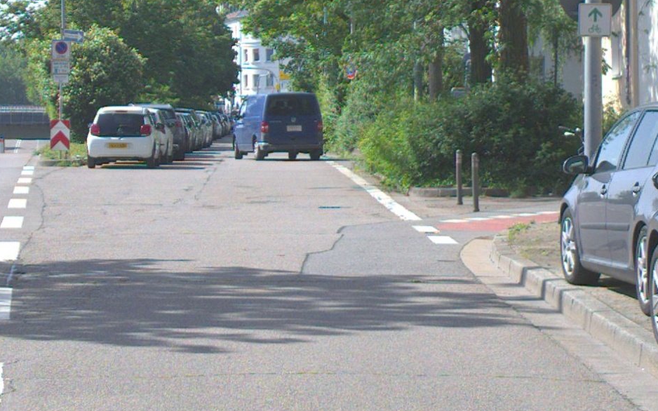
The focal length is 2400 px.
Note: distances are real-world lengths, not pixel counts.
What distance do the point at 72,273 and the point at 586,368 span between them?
7.55 metres

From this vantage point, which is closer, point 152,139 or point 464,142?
point 464,142

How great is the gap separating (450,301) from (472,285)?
1244 mm

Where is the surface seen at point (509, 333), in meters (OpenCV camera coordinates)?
(1.20, 0.84, 15.99)

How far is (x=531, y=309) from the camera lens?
58.3 ft

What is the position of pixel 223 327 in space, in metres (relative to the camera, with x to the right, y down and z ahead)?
(-0.70, 0.81, 16.06)

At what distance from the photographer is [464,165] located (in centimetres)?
3969

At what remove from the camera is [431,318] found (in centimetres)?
1690

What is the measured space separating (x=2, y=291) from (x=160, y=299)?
1443 millimetres

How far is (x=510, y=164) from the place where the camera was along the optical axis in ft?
129

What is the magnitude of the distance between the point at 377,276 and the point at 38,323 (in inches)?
196

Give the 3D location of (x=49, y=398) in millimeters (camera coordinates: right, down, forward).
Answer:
(-1431, 979, 12304)

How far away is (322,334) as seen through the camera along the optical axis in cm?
1567

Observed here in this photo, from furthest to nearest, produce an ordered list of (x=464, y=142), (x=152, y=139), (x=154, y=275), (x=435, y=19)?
(x=152, y=139)
(x=435, y=19)
(x=464, y=142)
(x=154, y=275)

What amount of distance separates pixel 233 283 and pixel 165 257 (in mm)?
3077

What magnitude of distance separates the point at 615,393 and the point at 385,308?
4.83 m

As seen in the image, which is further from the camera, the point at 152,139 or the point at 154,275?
the point at 152,139

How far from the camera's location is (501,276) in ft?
67.1

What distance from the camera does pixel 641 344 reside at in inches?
599

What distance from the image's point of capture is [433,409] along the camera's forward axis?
12.2 metres

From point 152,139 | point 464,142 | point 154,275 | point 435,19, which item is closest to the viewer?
point 154,275

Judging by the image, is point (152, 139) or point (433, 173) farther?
point (152, 139)

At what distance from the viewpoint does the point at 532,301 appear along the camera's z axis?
1834 centimetres
